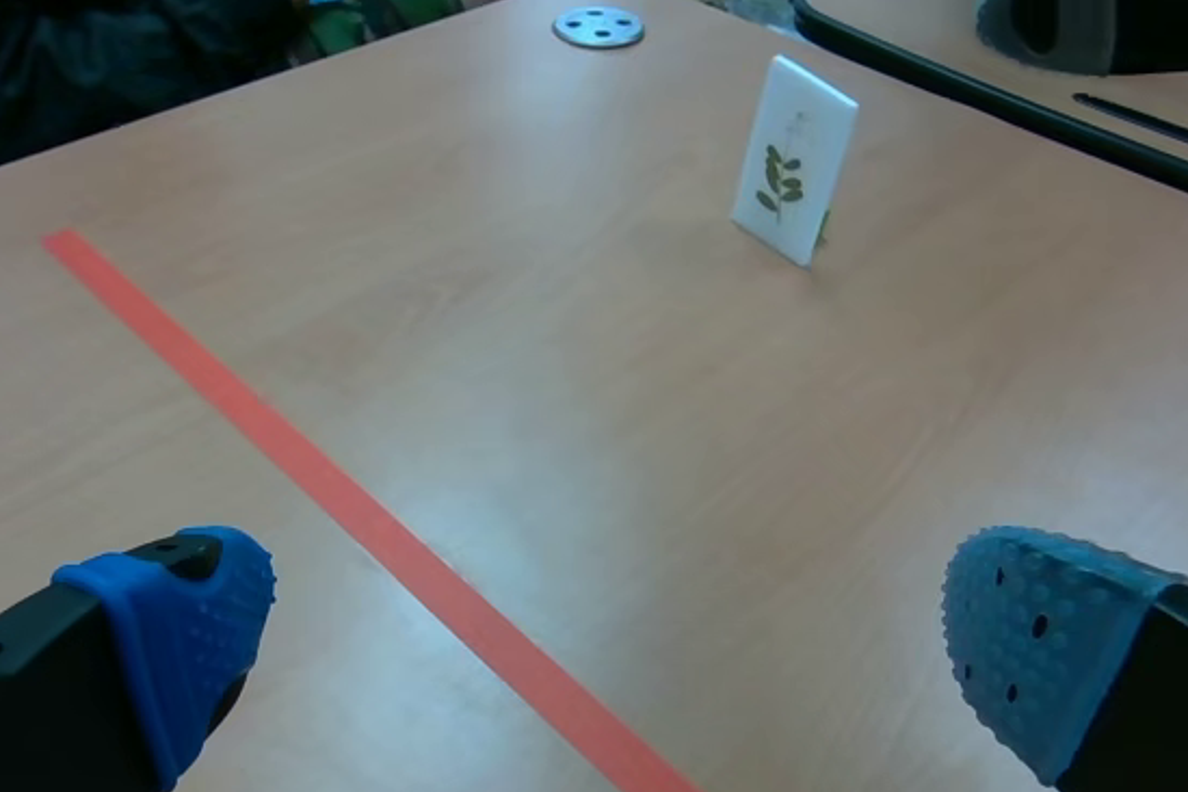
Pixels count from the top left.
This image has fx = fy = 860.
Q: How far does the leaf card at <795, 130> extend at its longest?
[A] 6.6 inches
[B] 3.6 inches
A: B
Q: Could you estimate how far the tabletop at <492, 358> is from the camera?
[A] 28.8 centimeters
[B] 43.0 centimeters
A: B
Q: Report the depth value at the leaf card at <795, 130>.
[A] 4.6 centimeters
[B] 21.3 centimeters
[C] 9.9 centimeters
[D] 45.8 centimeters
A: D
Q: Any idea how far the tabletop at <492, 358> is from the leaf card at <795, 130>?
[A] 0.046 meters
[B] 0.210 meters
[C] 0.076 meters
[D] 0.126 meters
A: B
